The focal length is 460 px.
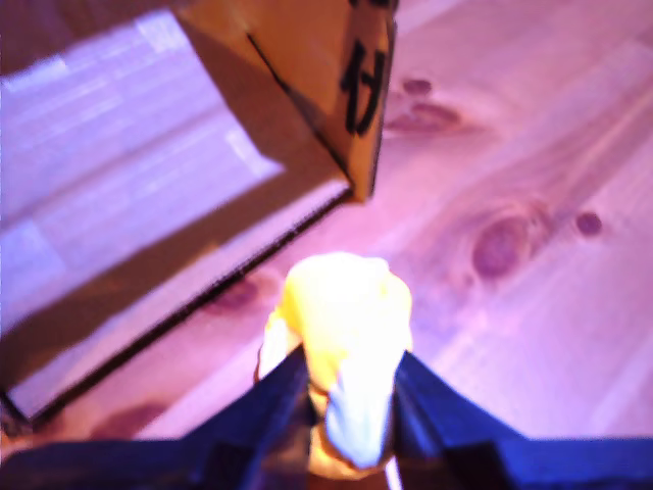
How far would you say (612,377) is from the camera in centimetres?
15.9

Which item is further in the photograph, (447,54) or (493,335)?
(447,54)

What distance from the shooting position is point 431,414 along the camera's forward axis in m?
0.08

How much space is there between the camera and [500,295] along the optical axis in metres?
0.17

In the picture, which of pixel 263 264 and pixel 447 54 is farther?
pixel 447 54

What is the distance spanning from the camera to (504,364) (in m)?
0.16

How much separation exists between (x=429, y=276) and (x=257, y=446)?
0.12m

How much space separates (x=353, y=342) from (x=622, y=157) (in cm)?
18.8

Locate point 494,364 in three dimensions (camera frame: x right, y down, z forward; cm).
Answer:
(5.7, 4.0, 16.0)

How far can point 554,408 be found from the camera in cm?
15.3

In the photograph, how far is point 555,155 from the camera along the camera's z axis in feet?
0.71

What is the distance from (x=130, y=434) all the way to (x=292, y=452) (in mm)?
75

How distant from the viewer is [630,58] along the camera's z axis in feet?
0.86

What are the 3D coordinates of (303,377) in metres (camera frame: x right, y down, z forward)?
(-0.006, 0.029, 0.104)

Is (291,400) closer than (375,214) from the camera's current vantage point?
Yes

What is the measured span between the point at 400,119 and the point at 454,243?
2.96 inches

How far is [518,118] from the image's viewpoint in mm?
229
